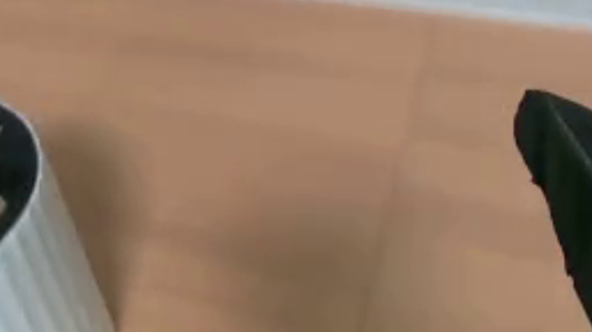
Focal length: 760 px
Prompt: Of the spot at (521, 326) and the spot at (325, 183), which has the smaller depth?
Response: the spot at (521, 326)

Prompt: what depth is the spot at (507, 282) at
A rough figure will do. Write numbers in words.
Response: sixty centimetres

Prompt: Length of the straight line joining the spot at (521, 326) and the spot at (111, 240)? A rough figure will do. Write numbers in words.
Response: thirty-two centimetres

Prompt: Estimate depth: the spot at (21, 137). A rough figure will do. Write numbers in words.
Response: thirty-nine centimetres

Prompt: Tell me how far into the scene the spot at (471, 141) sits, measured from the camera. A rough figure will do. Write numbers in words.
Response: seventy-two centimetres

Prompt: Give me the depth of the spot at (111, 240). A rough figure will do. Write numbers in words.
Response: sixty-three centimetres

Prompt: How much distance separates the camera from the spot at (342, 176)? A rough figure will do. Write numbers in words.
Response: sixty-nine centimetres

